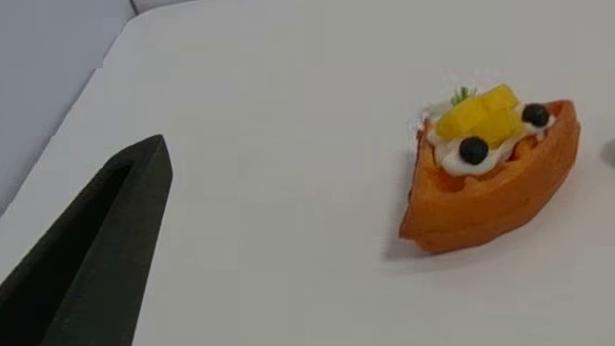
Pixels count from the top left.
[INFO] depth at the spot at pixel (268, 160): 42 centimetres
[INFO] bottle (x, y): no bottle visible
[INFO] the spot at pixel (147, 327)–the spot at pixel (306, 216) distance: 10 centimetres
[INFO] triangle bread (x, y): (490, 176)
